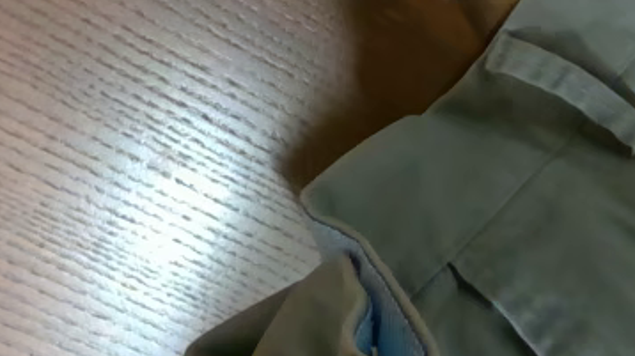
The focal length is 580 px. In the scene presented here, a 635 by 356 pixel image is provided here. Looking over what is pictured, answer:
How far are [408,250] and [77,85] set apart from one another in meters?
0.105

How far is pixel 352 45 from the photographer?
0.157 meters

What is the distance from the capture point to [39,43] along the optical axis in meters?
0.159

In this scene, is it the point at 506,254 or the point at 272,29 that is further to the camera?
the point at 506,254

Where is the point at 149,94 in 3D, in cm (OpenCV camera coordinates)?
(-4.5, -2.2, 16.3)

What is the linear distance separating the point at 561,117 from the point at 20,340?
0.186 m

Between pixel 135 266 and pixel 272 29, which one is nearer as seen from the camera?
pixel 272 29

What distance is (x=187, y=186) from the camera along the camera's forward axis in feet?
0.570

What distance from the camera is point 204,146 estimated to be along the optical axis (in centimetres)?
16.9

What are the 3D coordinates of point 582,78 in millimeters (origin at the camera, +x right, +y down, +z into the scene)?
(75, -28, 157)

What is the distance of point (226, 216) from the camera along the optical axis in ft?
0.582

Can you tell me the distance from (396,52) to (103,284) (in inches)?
4.54

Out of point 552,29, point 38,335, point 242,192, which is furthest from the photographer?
point 38,335

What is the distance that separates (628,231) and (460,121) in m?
0.071

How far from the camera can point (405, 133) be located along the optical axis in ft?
0.540

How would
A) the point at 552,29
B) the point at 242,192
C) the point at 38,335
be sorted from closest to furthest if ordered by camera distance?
1. the point at 552,29
2. the point at 242,192
3. the point at 38,335

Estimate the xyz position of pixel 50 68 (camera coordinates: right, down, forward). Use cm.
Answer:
(-7.0, -2.9, 16.1)

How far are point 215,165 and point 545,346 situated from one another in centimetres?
12.6

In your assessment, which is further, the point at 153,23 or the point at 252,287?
the point at 252,287

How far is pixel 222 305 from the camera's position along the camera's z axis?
0.190 m

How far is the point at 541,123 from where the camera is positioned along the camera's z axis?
0.541 feet

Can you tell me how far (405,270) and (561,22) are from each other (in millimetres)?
85

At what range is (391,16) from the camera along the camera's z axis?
0.504 feet
